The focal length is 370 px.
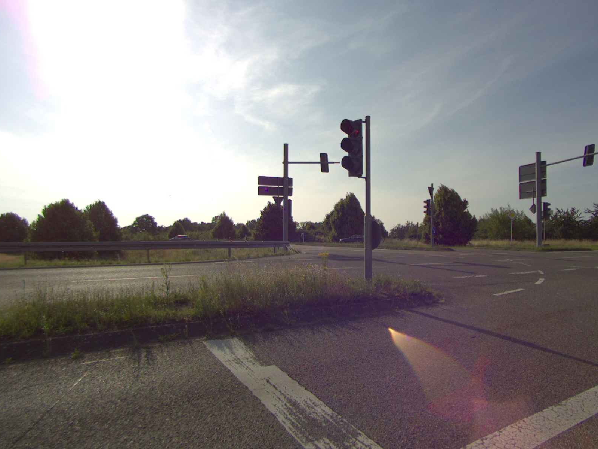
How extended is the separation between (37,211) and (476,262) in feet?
131

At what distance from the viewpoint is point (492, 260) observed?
16180 millimetres

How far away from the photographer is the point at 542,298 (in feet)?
25.3

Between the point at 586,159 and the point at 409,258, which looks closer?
the point at 409,258

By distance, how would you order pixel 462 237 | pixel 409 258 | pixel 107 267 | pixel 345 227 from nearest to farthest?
pixel 107 267 → pixel 409 258 → pixel 462 237 → pixel 345 227

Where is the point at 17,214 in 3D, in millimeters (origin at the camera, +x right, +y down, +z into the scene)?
(-55177, -1809, 72966)

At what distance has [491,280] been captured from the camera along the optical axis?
10208mm

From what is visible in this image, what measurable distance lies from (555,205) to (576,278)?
70917 millimetres

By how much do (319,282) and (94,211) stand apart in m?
56.1

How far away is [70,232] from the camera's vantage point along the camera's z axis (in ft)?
123

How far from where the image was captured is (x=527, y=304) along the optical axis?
705 cm

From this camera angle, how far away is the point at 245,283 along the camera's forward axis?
20.6 ft

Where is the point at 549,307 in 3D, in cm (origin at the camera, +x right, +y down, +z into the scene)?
(477, 152, 694)

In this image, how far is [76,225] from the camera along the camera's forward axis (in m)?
38.3

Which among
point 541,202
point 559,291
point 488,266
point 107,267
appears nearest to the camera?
point 559,291

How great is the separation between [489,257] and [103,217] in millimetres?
52788

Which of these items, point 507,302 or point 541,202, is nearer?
point 507,302

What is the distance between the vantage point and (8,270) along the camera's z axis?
10.6 metres

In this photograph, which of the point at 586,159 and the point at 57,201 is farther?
the point at 57,201

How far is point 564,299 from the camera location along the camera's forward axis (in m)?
7.58

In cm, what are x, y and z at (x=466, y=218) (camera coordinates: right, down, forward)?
(2082, -70, 4543)

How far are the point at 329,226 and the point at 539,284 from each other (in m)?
58.5

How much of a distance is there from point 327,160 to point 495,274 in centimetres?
1716
